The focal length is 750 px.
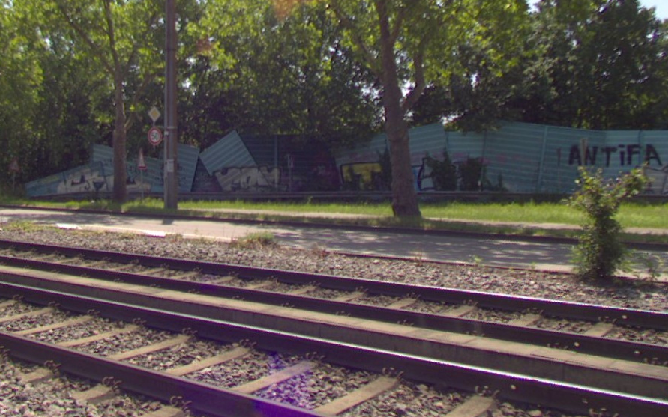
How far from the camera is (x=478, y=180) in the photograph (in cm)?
4474

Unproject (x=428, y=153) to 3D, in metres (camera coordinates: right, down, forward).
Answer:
(5.25, -3.17, 44.83)

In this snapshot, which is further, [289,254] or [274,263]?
[289,254]

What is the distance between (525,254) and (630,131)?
1417 inches

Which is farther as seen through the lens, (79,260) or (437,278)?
(79,260)

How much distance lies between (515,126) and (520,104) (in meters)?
1.59

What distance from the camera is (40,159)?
170ft

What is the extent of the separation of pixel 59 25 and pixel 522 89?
28.0 m

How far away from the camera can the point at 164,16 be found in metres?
27.7

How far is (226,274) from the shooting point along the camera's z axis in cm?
1039

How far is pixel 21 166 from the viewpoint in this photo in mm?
51948

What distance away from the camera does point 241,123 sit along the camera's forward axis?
4616 cm

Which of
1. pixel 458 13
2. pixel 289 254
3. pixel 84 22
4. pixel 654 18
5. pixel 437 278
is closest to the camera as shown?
pixel 437 278

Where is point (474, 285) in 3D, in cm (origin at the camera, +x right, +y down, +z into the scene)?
(172, 93, 1000)

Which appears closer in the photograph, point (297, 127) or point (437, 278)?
point (437, 278)

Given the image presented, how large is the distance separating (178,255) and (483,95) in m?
34.9

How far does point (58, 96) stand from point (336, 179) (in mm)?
19951

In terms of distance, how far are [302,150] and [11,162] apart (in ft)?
69.4

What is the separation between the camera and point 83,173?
5413 centimetres

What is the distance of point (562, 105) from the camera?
154 ft

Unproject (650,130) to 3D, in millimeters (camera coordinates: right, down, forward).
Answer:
(19278, -4831, 50616)

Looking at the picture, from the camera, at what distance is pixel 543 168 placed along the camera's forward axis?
1741 inches

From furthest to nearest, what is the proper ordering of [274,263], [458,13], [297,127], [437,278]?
[297,127]
[458,13]
[274,263]
[437,278]
